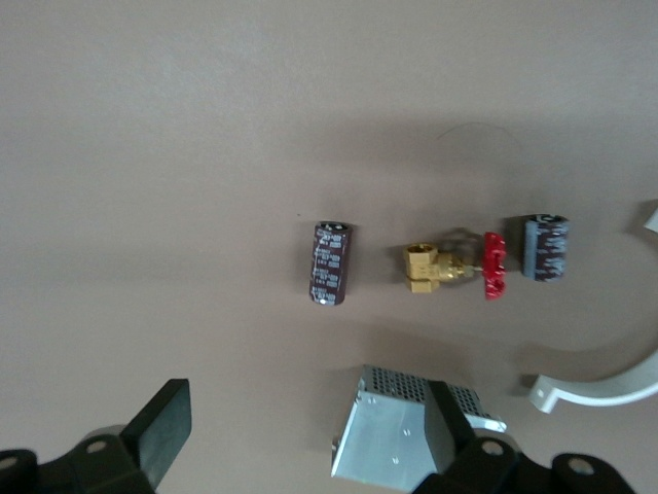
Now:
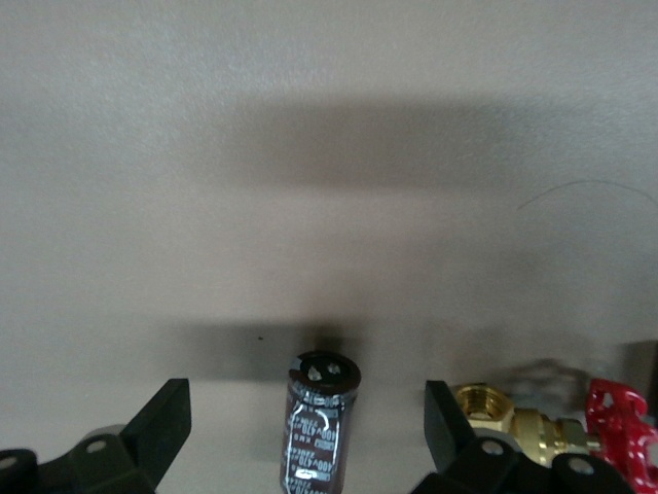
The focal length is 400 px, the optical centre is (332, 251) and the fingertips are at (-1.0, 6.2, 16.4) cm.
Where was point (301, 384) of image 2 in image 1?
[321, 230]
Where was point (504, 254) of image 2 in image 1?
[431, 166]
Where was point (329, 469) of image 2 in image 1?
[336, 280]
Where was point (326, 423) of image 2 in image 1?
[335, 251]
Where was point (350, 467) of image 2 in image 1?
[349, 291]
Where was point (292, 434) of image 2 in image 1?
[316, 260]
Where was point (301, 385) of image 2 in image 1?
[321, 230]
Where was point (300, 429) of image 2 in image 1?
[321, 256]
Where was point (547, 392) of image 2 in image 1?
[461, 248]
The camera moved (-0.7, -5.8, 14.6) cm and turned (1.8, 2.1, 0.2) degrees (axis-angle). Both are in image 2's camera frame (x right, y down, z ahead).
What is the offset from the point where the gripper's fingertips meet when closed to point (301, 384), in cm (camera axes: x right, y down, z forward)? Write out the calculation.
Match in image 1: (321, 230)
Lens distortion: small
Corrected for the turn = (321, 230) rotated by (-1.8, -2.1, -0.2) degrees = (306, 243)
Shift in y = 243 - 384 = -141 px
Pixels from centre = 243 - 251 = -8 px
Depth = (focal length · move down - pixels from centre · move ahead) / shift = (400 · (-5.8) - (-8) · 14.6) / (-141) = (-2320 - (-116.8)) / (-141) = -2203.2 / (-141) = 15.6 cm
Right of the camera = (x - centre x) · depth / focal length = (301 - 332) · 15.6 / 400 = -1.2 cm
Down from the camera = (y - centre y) · depth / focal length = (384 - 251) · 15.6 / 400 = 5.2 cm
Offset = (right, down, depth) - fingertips = (-1.2, 5.2, 15.6) - (-1.0, 6.2, 16.4) = (-0.2, -1.0, -0.8) cm
Would closing now pinch that exact spot? maybe
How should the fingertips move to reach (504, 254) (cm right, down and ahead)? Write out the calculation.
Match in image 1: (431, 166)
Lens distortion: small
Corrected for the turn = (431, 166) rotated by (-1.8, -2.1, -0.2) degrees = (415, 179)
Shift in x = 415 - 504 = -89 px
Pixels from centre = 415 - 332 = 83 px
Depth = (focal length · move right - pixels from centre · move ahead) / shift = (400 · (-0.7) - 83 · 14.6) / (-89) = (-280 - 1211.8) / (-89) = -1491.8 / (-89) = 16.8 cm
Right of the camera = (x - centre x) · depth / focal length = (504 - 332) · 16.8 / 400 = 7.2 cm
Down from the camera = (y - centre y) · depth / focal length = (254 - 251) · 16.8 / 400 = 0.1 cm
Offset = (right, down, depth) - fingertips = (7.2, 0.1, 16.8) - (-1.0, 6.2, 16.4) = (8.2, -6.1, 0.4) cm
Would closing now pinch that exact spot? no
